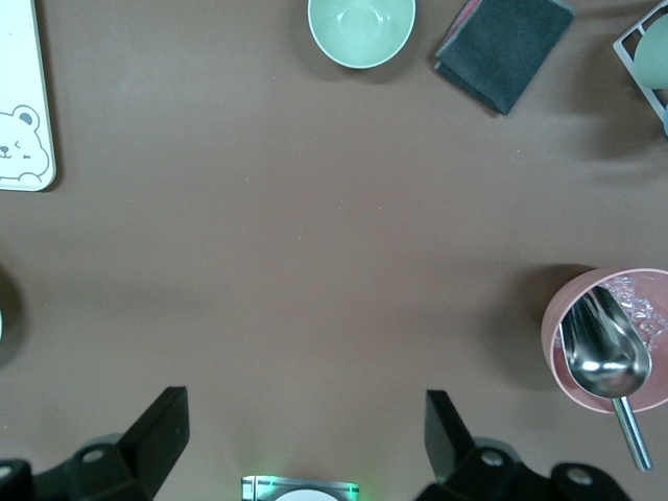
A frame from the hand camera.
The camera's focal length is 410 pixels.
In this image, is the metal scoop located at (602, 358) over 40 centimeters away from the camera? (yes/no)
Yes

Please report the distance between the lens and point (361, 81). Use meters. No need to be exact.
About 0.52 meters

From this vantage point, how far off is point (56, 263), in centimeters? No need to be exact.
About 59 centimeters

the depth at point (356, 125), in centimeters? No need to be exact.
About 53 centimeters

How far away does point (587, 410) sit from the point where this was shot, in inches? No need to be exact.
About 25 inches

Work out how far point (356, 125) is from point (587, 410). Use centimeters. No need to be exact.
About 56 centimeters

